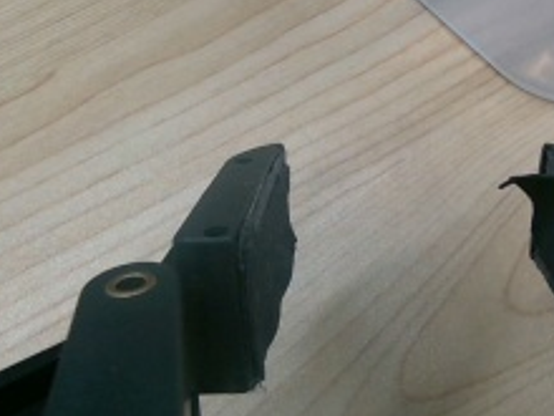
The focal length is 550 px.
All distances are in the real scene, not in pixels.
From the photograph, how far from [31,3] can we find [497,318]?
0.554 feet

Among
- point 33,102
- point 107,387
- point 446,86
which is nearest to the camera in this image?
point 107,387

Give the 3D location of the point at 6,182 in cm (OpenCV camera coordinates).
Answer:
(-6.9, -0.7, 15.5)

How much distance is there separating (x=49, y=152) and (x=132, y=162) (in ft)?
0.078

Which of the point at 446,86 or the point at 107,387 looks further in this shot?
the point at 446,86

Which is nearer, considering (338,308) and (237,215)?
(237,215)

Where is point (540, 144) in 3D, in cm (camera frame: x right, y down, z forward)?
(6.7, -1.6, 13.0)

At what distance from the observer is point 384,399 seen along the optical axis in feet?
0.366

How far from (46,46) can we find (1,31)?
0.058ft

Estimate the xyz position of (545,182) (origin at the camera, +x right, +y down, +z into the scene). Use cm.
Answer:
(5.0, -0.5, 9.5)

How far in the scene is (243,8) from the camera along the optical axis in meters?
0.168

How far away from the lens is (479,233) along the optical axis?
12.3 centimetres

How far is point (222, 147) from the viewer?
14.7 centimetres

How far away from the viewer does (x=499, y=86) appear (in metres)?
0.139

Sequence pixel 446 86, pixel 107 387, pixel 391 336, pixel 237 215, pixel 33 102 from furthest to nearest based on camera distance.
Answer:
pixel 33 102
pixel 446 86
pixel 391 336
pixel 237 215
pixel 107 387

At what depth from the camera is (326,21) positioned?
0.160 metres

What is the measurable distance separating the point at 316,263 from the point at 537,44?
88 mm

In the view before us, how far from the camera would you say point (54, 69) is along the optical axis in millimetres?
171

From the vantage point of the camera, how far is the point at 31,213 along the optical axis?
0.149 meters

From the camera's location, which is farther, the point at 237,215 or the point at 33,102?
the point at 33,102

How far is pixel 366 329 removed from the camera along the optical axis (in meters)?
0.119

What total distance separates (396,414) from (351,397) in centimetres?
1.0

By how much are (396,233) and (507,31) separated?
0.070m
